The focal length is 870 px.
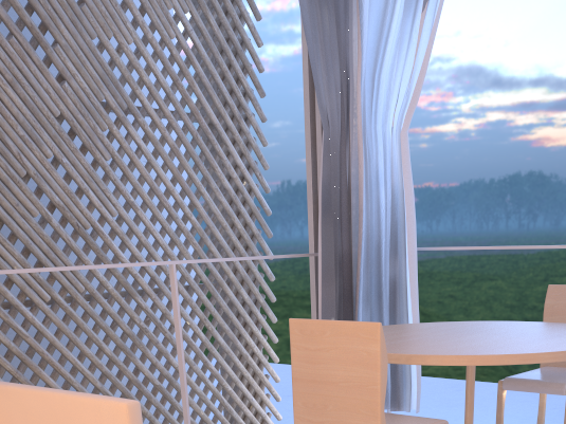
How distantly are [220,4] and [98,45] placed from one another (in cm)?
88

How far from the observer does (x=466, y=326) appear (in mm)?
2026

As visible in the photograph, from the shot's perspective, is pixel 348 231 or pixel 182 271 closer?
pixel 348 231

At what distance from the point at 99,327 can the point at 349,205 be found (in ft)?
6.43

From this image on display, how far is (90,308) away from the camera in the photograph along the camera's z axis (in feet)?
13.8

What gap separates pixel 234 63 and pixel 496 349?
3.72m

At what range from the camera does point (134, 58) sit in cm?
459

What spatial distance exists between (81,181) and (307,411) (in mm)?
2901

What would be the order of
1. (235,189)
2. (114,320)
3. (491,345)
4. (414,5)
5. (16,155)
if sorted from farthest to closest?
(235,189)
(114,320)
(16,155)
(414,5)
(491,345)

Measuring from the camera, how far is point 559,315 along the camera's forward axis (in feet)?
7.27

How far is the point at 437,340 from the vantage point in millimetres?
1762

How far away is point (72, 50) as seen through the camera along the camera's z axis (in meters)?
4.32

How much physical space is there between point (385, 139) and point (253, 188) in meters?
2.64

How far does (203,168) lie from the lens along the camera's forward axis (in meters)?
4.91

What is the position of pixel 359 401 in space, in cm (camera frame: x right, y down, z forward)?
(12, 28, 145)

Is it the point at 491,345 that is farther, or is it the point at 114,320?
the point at 114,320

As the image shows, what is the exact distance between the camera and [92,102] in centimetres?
437

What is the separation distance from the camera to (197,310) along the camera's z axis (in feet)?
15.7

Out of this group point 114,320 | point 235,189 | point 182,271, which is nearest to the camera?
point 114,320

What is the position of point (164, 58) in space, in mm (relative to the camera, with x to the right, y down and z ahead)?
(-532, -620, 4750)

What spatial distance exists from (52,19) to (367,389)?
3138 millimetres

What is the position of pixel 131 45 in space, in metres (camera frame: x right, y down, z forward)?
(-0.86, -0.85, 6.03)

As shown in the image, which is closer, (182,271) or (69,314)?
(69,314)
